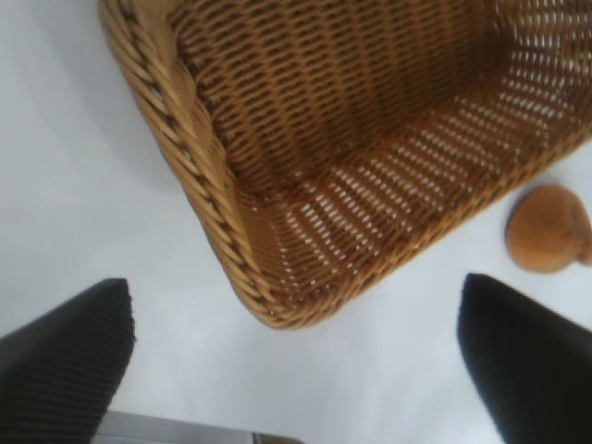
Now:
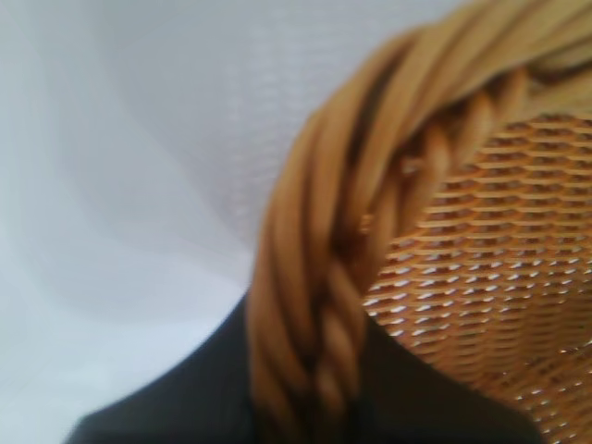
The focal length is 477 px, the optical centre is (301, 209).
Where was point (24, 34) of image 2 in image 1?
out of view
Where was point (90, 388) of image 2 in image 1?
[132, 183]
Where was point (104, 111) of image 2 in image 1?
out of view
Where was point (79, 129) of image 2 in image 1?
out of view
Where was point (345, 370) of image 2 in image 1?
on the gripper
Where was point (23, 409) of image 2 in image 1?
[80, 190]
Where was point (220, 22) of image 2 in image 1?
out of view
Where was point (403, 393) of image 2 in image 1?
on the gripper
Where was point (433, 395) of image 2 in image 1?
on the gripper
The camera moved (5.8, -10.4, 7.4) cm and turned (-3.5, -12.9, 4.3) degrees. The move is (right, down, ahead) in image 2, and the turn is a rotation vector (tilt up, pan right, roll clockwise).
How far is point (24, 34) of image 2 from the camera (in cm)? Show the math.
In image 1: out of view, so can't triangulate
Depth ~ 15.7 cm
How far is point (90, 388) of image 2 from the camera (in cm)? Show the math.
In image 1: (132, 183)
Lens distortion: small
With the camera's turn undone = (132, 183) rotated by (3.5, 12.9, -4.3) degrees = (243, 164)
Parallax in y = 164 - 388 = -224 px
Pixels from centre = 164 - 209 = -45 px
Depth = (focal length * move down - pixels from centre * move ahead) / parallax = (477 * (-10.4) - (-45) * 7.4) / (-224) = (-4960.8 - (-333)) / (-224) = -4627.8 / (-224) = 20.7 cm
